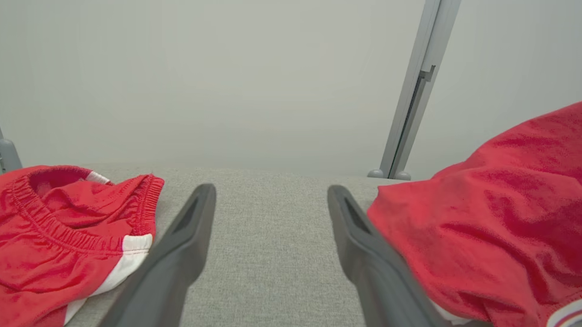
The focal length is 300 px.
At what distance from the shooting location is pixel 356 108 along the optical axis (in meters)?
0.682

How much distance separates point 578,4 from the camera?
0.584 m

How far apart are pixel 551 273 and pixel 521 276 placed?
40mm

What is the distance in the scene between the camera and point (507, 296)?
19.3 cm

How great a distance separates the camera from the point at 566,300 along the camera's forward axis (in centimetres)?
22.6

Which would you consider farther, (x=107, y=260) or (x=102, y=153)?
(x=102, y=153)

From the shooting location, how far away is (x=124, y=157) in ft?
2.392

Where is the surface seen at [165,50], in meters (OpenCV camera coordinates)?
(-0.268, -0.241, 0.622)

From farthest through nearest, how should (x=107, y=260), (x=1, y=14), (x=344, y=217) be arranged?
(x=1, y=14) > (x=107, y=260) > (x=344, y=217)

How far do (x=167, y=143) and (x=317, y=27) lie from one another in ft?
1.444

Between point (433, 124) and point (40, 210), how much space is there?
2.397ft

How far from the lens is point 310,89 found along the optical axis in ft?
2.173

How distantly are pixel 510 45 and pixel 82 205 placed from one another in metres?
0.798

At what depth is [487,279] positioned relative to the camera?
0.206 m

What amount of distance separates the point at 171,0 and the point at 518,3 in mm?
688

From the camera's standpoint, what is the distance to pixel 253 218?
31.8cm

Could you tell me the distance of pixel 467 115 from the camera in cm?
69.0

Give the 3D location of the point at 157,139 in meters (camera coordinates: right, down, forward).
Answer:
(-0.328, -0.059, 0.711)

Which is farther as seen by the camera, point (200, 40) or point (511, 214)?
point (200, 40)

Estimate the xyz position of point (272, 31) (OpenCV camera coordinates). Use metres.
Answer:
(-0.039, -0.270, 0.609)

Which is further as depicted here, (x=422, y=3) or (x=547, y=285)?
(x=422, y=3)

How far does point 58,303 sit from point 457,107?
763mm

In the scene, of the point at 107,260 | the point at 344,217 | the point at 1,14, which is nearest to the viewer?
the point at 344,217
